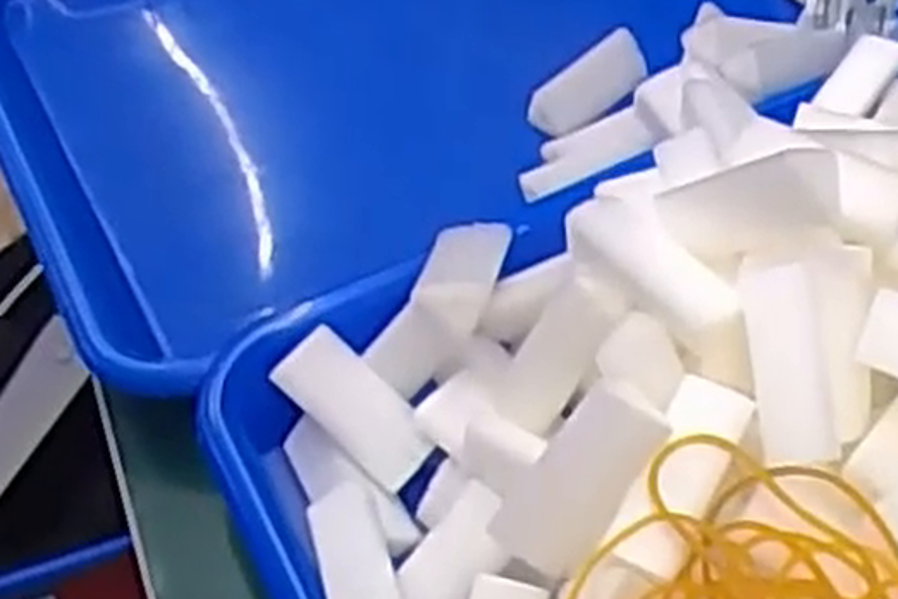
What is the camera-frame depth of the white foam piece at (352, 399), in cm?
34.9
